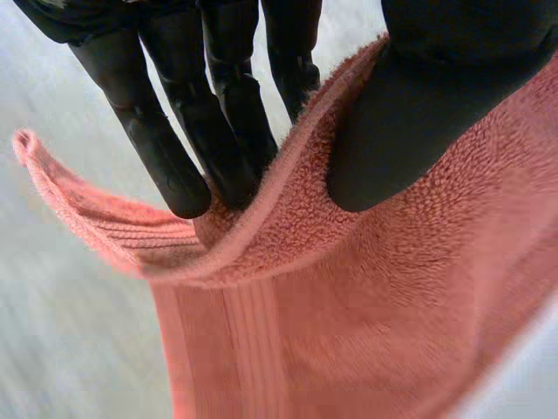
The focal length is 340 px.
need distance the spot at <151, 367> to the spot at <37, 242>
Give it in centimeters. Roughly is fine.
25 cm
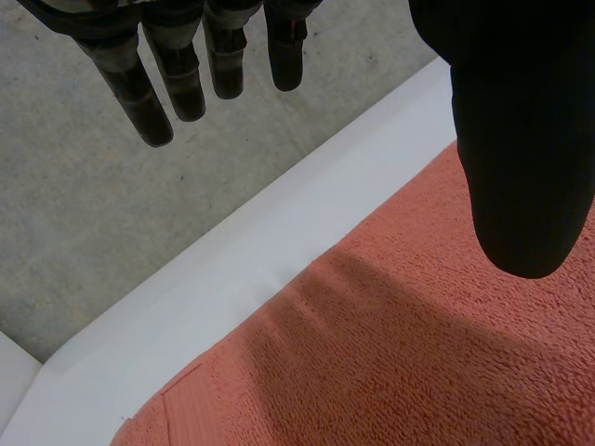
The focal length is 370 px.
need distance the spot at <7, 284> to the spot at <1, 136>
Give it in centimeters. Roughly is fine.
22 cm
